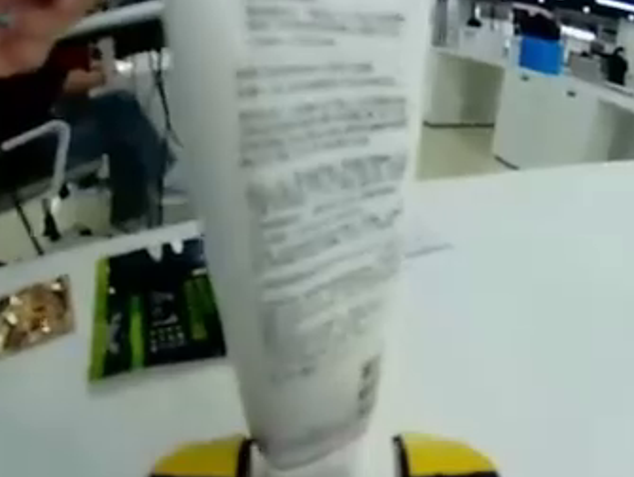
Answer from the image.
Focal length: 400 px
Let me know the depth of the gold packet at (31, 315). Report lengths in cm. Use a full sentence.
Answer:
The camera's distance to the gold packet at (31, 315) comes out to 21 cm.
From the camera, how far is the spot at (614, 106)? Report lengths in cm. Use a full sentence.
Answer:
Measured from the camera, the spot at (614, 106) is 188 cm away.
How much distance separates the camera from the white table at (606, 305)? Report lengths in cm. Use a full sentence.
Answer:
Relative to the camera, the white table at (606, 305) sits at a depth of 22 cm.
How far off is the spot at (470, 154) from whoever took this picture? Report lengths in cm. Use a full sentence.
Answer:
Seen from the camera, the spot at (470, 154) lies at a depth of 276 cm.
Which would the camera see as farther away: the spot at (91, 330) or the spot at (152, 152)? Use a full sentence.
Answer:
Comparing how far the spot at (91, 330) and the spot at (152, 152) are from the camera, the farther is the spot at (152, 152).
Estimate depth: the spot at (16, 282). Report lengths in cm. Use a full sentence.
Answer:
The camera is separated from the spot at (16, 282) by 24 cm.
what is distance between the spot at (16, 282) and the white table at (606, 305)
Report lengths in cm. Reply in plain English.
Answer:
Straight-line distance, the spot at (16, 282) to the white table at (606, 305): 44 cm.
